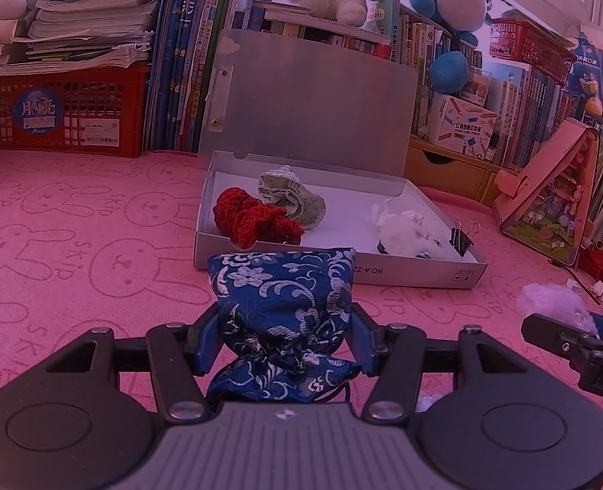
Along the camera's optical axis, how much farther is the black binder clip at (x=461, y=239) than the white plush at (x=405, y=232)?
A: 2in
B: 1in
A
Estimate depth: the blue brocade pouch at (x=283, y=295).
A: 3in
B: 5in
B
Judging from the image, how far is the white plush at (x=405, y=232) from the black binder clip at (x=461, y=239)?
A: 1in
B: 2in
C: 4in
C
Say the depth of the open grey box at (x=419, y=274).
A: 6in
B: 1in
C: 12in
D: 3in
C
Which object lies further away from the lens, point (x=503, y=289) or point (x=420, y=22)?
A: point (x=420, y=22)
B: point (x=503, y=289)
A
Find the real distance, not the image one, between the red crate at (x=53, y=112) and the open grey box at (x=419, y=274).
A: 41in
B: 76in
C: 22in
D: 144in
C
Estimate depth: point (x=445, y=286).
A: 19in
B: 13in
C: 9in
B
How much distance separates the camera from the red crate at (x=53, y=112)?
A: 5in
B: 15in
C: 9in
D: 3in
B
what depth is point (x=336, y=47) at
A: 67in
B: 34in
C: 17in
C
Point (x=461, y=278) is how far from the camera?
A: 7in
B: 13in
B
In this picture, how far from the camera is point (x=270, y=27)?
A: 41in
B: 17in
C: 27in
B
